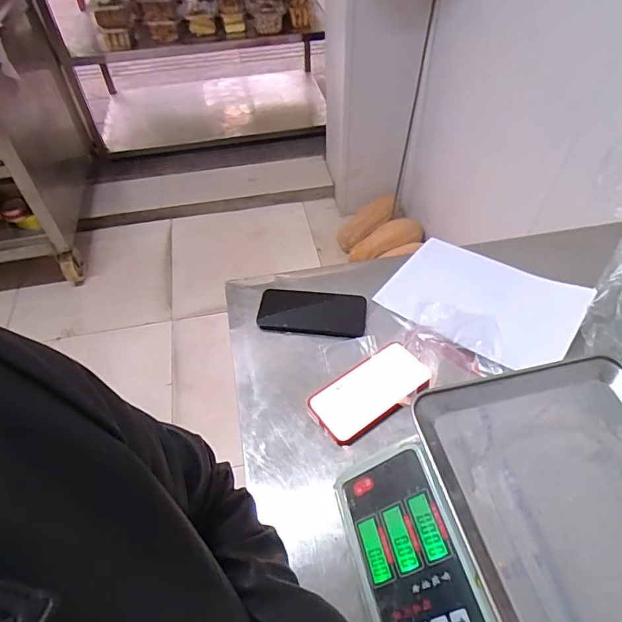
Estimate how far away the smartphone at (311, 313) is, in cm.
69.9
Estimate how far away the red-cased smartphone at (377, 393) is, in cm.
60.4
